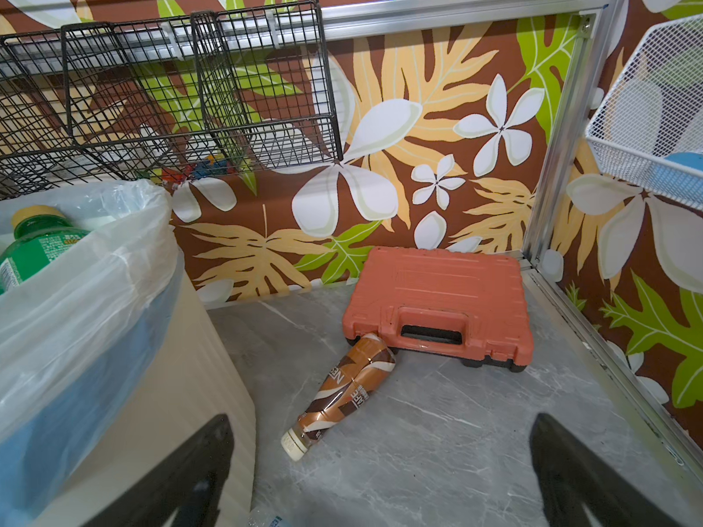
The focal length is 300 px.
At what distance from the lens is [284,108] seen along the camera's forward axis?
0.426 meters

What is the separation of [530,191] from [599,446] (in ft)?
1.291

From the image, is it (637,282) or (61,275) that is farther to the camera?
(637,282)

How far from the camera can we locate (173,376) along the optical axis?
0.229m

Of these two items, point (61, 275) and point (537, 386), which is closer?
point (61, 275)

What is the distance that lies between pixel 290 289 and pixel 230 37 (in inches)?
15.81

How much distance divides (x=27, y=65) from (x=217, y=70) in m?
0.192

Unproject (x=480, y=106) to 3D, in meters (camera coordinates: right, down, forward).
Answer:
(0.200, -0.226, 0.437)

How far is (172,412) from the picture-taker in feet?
0.716

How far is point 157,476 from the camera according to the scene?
7.3 cm

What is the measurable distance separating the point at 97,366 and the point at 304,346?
14.02 inches

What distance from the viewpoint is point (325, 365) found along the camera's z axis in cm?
45.6

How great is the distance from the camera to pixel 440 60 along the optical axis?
400 millimetres

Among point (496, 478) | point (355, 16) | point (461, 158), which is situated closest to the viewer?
point (496, 478)

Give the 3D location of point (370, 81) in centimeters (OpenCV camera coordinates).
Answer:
(2.9, -23.8, 41.0)

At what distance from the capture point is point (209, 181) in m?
0.483

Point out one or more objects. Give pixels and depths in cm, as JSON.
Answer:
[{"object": "red-brown tool case", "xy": [440, 301], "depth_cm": 43.6}, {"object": "brown bottle", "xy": [349, 388], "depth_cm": 36.6}]

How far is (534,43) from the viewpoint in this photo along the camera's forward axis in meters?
0.393
